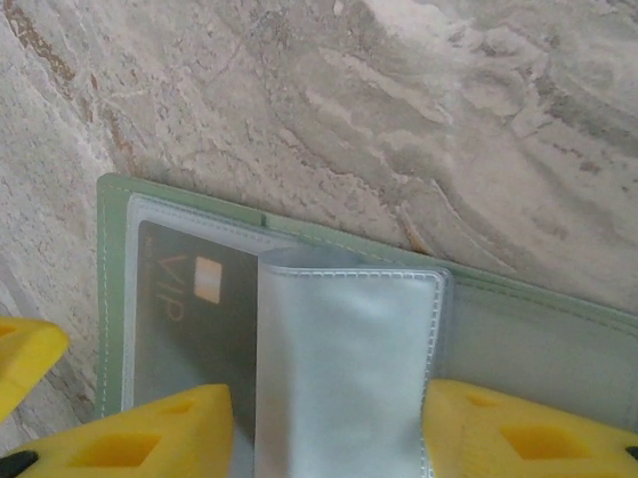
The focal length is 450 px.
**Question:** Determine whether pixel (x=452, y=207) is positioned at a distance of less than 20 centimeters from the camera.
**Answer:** yes

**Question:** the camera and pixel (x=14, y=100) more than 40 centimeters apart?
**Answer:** no

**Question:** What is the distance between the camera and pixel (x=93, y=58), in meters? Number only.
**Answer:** 0.140

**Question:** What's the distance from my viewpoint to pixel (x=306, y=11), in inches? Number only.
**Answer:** 3.9

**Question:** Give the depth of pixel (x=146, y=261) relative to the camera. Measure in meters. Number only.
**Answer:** 0.125

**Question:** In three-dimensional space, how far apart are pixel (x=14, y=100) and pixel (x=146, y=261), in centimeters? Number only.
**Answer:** 9.8

